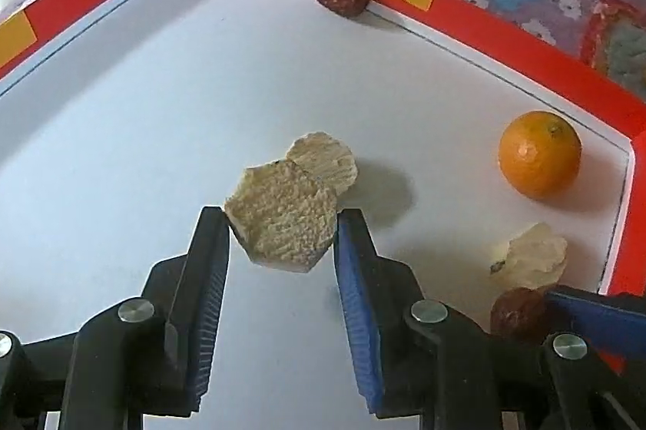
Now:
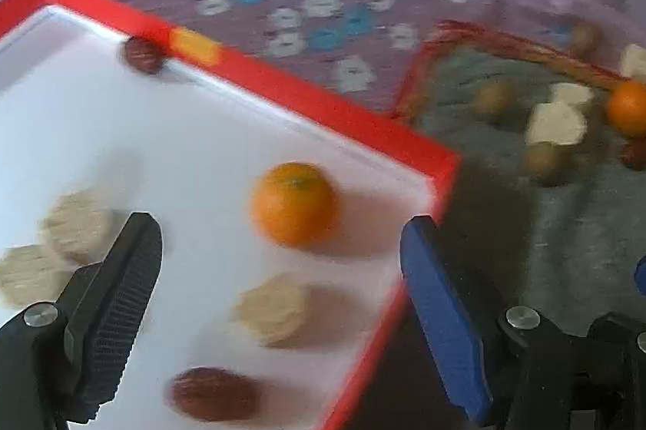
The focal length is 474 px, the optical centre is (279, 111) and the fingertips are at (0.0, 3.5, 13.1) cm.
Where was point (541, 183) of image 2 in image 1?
out of view
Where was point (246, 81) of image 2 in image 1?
[459, 31]
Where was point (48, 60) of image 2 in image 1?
out of view
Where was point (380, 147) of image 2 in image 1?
[591, 106]
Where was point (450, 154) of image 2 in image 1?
out of view
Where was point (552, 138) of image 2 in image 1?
out of view
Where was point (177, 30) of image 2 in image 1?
out of view
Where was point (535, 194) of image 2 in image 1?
out of view
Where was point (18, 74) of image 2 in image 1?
[183, 7]
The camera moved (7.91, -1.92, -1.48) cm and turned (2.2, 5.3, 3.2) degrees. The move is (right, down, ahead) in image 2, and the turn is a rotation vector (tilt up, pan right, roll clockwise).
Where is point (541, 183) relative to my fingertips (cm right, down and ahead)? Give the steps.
In image 1: out of view, so can't triangulate
Depth by eye ≈ 21.3 cm
Right of the camera ≈ 13.4 cm
Down from the camera ≈ 3.7 cm
Offset = (right, down, depth) − fingertips = (13.4, 3.7, 21.3) − (0.0, 3.5, 13.1) = (13.4, 0.2, 8.2) cm
Would closing now pinch that exact spot? no
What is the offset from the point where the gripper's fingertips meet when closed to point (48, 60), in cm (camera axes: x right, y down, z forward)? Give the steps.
In image 1: out of view, so can't triangulate
Depth by eye ≈ 25.0 cm
Right of the camera ≈ -13.3 cm
Down from the camera ≈ -3.0 cm
Offset = (right, down, depth) − fingertips = (-13.3, -3.0, 25.0) − (0.0, 3.5, 13.1) = (-13.3, -6.5, 11.9) cm
Would closing now pinch that exact spot? no
